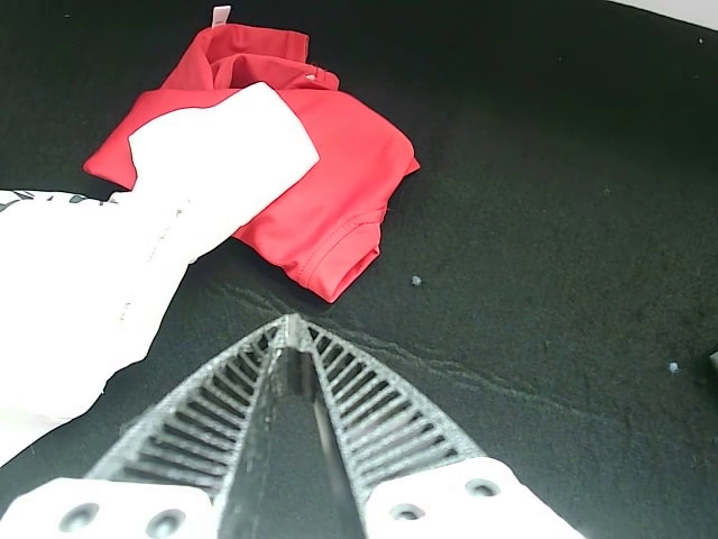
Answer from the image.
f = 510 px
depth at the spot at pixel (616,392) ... 30.6 cm.
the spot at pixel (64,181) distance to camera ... 48.8 cm.
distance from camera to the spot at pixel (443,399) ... 33.2 cm.
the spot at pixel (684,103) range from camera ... 34.4 cm.
